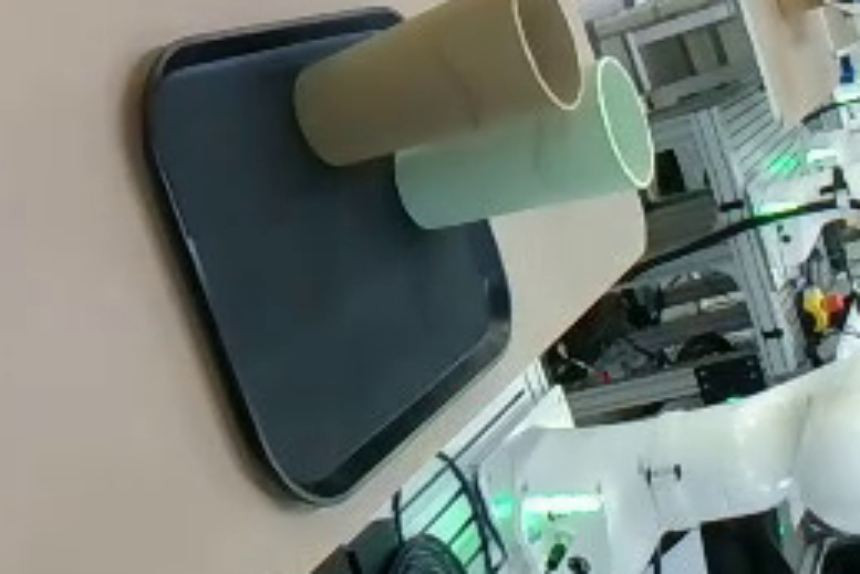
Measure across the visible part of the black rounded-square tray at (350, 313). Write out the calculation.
True size ≈ 26.2 cm
Edge pixels: (256, 30), (404, 435)
Apparent size = sqrt((404 - 256)^2 + (435 - 30)^2) = 431 px
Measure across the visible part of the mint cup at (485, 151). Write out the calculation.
True size ≈ 16.9 cm
Edge pixels: (397, 169), (645, 120)
Apparent size = sqrt((645 - 397)^2 + (169 - 120)^2) = 253 px
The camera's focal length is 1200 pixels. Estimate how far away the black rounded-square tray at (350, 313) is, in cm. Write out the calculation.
Distance from the camera = focal length * true size / apparent size = 1200 * 26.2 / 431 = 72.9 cm
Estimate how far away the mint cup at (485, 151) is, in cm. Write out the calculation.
Distance from the camera = focal length * true size / apparent size = 1200 * 16.9 / 253 = 80.2 cm
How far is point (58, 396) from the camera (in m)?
0.51
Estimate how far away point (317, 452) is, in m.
0.67
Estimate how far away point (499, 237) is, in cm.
93.8
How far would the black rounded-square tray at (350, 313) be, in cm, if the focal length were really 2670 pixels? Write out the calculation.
Distance from the camera = focal length * true size / apparent size = 2670 * 26.2 / 431 = 162.3 cm
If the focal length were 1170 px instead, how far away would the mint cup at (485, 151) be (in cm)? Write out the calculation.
Distance from the camera = focal length * true size / apparent size = 1170 * 16.9 / 253 = 78.2 cm
